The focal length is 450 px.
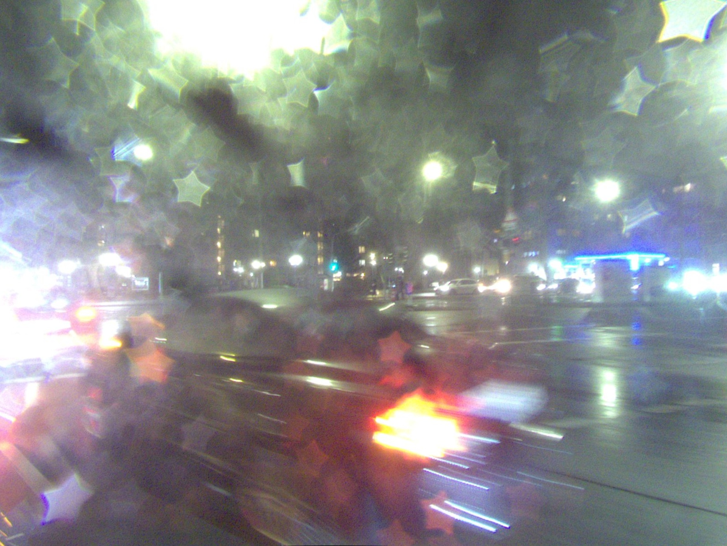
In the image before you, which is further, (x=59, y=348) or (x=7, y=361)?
(x=59, y=348)

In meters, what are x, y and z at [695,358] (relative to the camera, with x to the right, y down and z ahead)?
(5.96, 1.50, 8.55)

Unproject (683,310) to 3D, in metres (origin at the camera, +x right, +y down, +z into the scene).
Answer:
(13.14, 1.47, 19.51)

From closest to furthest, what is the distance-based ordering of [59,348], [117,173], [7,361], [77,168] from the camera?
[7,361], [59,348], [77,168], [117,173]

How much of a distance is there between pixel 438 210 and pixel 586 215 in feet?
115

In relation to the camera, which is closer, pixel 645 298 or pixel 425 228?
pixel 645 298

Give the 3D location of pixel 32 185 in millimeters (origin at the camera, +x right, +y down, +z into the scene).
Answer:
(-27294, -6985, 35776)

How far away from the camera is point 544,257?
240 feet

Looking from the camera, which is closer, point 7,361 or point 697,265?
point 7,361

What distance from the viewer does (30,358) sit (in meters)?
6.98

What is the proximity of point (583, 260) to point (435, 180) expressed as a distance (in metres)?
33.9

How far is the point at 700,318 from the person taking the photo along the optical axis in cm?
1638

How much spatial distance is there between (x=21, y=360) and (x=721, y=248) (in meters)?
99.6

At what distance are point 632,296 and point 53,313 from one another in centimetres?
2347

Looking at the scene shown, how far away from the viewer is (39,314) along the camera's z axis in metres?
7.18

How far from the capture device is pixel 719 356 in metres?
8.95

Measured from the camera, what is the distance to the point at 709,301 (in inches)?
929

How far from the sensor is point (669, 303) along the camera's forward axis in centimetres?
2246

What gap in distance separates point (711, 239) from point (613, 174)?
68.9 ft

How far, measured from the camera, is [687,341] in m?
10.8

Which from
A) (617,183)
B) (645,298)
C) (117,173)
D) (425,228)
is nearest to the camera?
(645,298)

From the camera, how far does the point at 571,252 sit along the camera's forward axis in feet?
248

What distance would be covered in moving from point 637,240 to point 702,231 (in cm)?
1165
